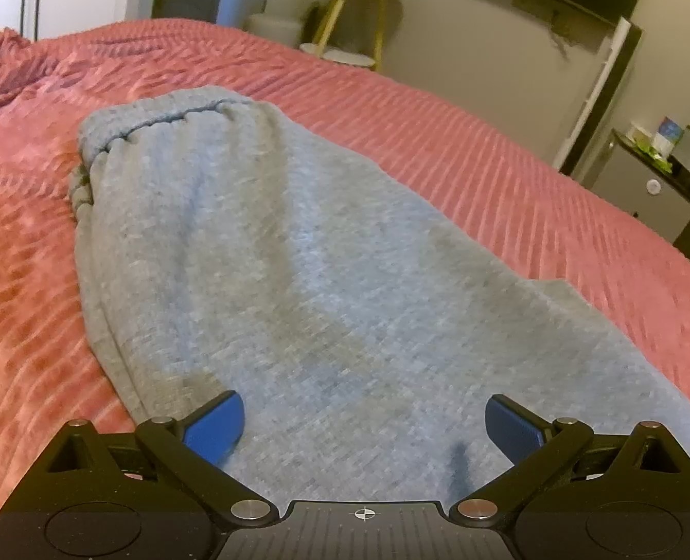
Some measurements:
### Tell me the distance from the camera to the grey pants at (285,273).
Its depth is about 7.3 in.

### How far does the pink ribbed bedspread at (465,135) lie from the point of view of this shot?
It's about 17.8 in away.

### How much more distant than the surface at (413,518) is the surface at (644,51)?
That's about 37.2 in.

### How far into the scene is the surface at (199,164), counting from the camera?
Its depth is about 8.2 in.

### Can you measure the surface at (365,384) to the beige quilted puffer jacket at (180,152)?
I can't tell, because I don't see any beige quilted puffer jacket.

